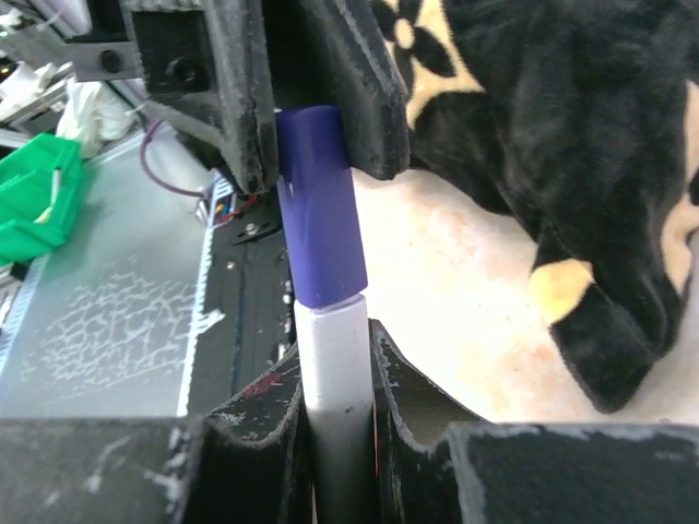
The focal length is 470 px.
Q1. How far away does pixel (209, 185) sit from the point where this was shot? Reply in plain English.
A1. Seen from the camera, pixel (209, 185) lies at a depth of 68.1 centimetres.

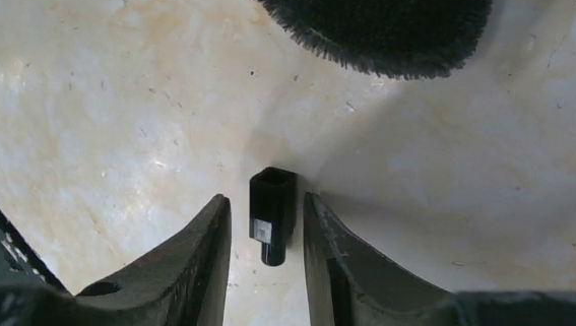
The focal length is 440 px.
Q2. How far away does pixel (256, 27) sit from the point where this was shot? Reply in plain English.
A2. Seen from the camera, pixel (256, 27) lies at a depth of 14.1 centimetres.

